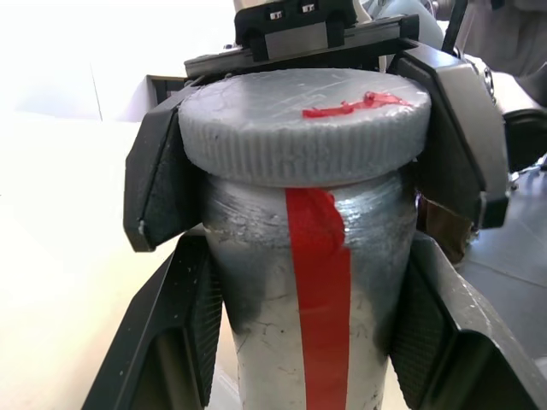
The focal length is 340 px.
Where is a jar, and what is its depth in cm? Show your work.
Location: (317, 325)
Endpoints: (208, 239), (411, 239)
Size in pixels = 411 - 208 = 203 px
Actual size: about 4.0 cm
Distance from the camera = focal length * actual size / size in pixels = 340 * 4.0 / 203 = 6.7 cm
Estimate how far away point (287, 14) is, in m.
0.096
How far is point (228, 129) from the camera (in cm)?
5.4
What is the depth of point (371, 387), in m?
0.078
